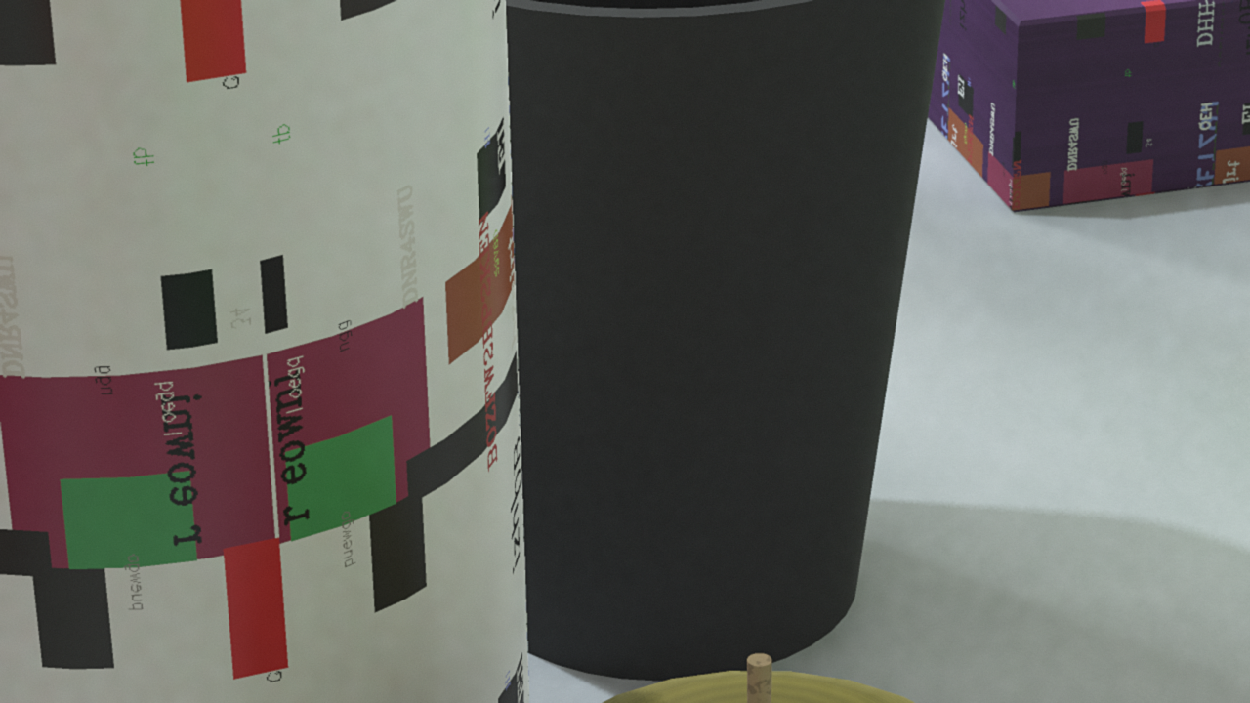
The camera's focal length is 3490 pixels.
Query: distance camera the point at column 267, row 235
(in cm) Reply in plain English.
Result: It's 35.7 centimetres away.
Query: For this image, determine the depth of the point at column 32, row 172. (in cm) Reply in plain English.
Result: Depth: 34.8 centimetres.
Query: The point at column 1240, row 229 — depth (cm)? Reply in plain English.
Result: 64.4 centimetres or so.
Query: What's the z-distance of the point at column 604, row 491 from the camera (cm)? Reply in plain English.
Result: 49.1 centimetres from the camera.
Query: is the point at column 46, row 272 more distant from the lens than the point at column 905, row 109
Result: No.
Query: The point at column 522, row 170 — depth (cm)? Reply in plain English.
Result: 46.6 centimetres.
